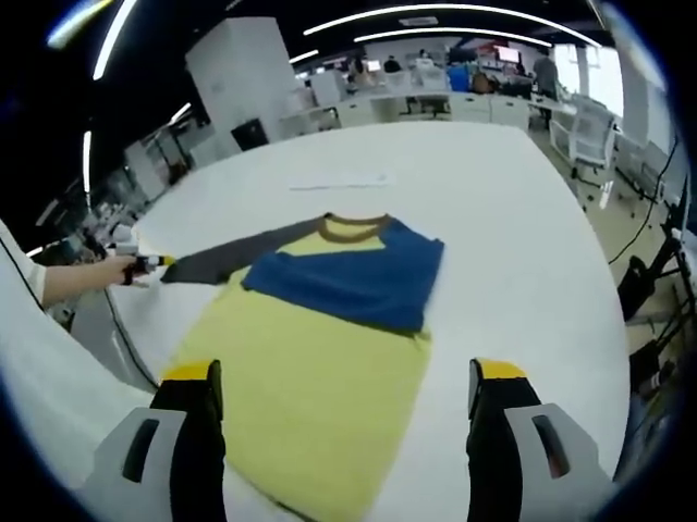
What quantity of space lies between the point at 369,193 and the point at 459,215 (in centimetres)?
20.1

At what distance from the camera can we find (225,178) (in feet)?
3.161

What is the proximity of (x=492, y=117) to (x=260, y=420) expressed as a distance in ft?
7.980

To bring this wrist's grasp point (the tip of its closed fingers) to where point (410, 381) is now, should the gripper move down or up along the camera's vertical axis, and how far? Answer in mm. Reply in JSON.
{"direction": "down", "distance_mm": 67}

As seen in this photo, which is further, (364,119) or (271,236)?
(364,119)

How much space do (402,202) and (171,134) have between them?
6335 mm

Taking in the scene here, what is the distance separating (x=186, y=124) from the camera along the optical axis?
3684 millimetres

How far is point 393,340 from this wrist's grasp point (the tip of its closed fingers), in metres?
0.130

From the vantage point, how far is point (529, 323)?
202 millimetres

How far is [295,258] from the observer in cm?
38.9

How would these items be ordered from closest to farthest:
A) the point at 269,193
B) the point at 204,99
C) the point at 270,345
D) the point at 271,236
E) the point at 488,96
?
1. the point at 270,345
2. the point at 271,236
3. the point at 269,193
4. the point at 488,96
5. the point at 204,99

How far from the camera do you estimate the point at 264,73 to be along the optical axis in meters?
2.192

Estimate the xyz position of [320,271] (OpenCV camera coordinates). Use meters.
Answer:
(-0.037, 0.014, 0.352)

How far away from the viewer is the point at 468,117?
63.05 inches

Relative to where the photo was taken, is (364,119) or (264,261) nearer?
(264,261)

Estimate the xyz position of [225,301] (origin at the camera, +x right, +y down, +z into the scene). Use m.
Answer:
(-0.206, 0.069, 0.360)

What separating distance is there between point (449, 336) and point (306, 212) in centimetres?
38.2

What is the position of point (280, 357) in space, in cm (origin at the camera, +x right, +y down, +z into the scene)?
(-8.1, 12.0, 26.5)

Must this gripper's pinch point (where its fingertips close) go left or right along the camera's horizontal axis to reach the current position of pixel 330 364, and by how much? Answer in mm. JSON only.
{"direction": "left", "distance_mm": 28}

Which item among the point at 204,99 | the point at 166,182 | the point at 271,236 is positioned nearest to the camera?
the point at 271,236

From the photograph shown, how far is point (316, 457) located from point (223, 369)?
17.8 centimetres

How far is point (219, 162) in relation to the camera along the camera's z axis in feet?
4.654

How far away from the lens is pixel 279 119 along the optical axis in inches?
101.84

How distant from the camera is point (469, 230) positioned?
33.2 centimetres

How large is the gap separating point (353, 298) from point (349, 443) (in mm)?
180

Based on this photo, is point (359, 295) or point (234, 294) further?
point (234, 294)

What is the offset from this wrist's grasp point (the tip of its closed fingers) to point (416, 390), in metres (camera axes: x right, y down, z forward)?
(0.061, 0.075, 0.072)
